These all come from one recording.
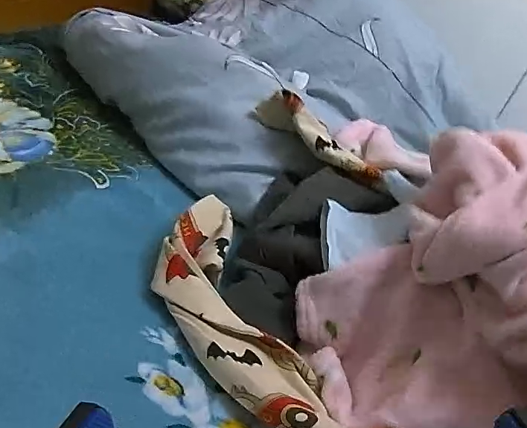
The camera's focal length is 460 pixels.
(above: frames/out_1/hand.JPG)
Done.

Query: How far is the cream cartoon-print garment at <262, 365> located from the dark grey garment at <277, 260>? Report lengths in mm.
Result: About 107mm
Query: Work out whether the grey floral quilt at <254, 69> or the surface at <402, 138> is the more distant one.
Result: The surface at <402, 138>
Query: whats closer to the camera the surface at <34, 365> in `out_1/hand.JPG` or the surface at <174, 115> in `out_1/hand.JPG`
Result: The surface at <34, 365> in `out_1/hand.JPG`
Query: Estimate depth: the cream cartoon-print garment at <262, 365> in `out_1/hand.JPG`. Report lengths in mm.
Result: About 360mm
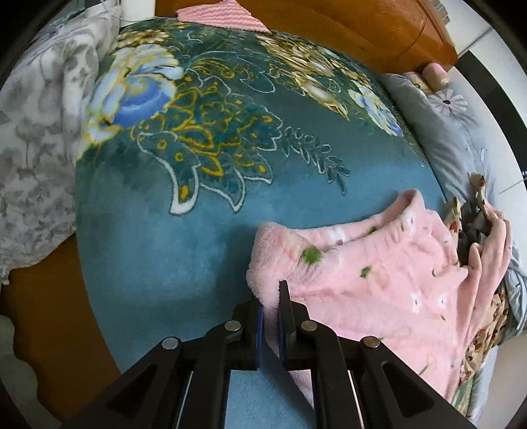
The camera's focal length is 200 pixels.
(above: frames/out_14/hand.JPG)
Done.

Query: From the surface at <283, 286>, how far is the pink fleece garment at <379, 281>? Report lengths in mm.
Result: About 116mm
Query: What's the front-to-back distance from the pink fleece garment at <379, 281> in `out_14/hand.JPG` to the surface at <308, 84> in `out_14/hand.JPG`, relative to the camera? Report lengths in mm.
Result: About 107mm
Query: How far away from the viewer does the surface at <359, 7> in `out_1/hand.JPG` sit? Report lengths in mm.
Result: About 805mm
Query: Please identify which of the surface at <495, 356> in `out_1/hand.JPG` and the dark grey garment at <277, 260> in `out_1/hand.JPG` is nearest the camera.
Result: The surface at <495, 356> in `out_1/hand.JPG`
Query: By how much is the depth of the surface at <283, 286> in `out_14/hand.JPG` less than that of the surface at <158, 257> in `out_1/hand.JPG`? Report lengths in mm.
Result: 340mm
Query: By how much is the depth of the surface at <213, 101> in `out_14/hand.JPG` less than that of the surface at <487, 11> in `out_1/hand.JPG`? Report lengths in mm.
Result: 1060mm
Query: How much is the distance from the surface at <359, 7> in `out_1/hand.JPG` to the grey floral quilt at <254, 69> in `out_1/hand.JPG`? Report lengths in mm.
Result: About 376mm
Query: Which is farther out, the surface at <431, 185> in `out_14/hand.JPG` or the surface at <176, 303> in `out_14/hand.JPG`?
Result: The surface at <431, 185> in `out_14/hand.JPG`
